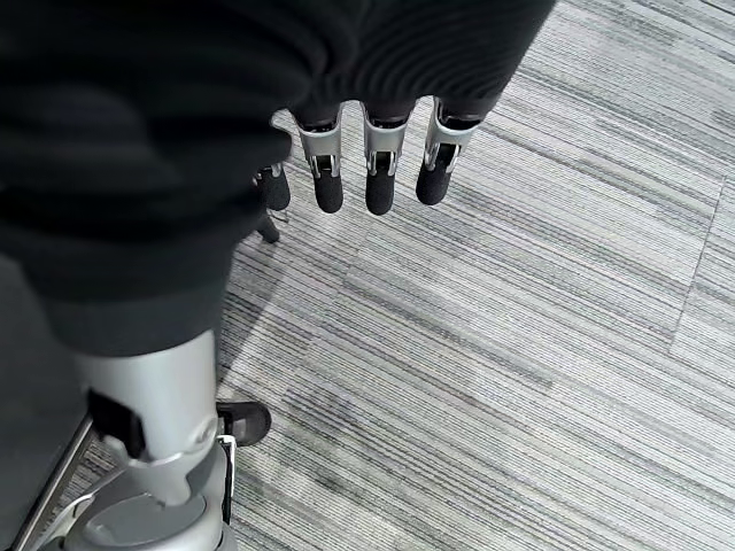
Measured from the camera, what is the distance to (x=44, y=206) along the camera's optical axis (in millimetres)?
46

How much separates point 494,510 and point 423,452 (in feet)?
0.39

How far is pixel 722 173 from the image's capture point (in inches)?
21.55

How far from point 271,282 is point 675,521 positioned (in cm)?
65.0

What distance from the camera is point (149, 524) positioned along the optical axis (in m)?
0.21

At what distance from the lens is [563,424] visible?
0.50m

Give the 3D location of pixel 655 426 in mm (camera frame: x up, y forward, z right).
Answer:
(-183, 496, 421)

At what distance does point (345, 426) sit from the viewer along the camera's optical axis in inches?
20.37

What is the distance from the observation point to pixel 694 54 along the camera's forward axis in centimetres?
58.1

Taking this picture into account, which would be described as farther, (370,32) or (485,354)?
(485,354)

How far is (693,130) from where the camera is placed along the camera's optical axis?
1.839 ft

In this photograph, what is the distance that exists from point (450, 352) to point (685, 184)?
44.5 centimetres

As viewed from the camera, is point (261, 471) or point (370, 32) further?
point (261, 471)

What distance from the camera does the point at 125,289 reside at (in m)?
0.06

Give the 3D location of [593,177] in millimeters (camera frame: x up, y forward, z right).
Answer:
(180, 559, 377)

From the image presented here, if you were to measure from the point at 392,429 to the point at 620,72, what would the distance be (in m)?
0.68

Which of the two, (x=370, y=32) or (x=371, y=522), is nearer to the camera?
(x=370, y=32)
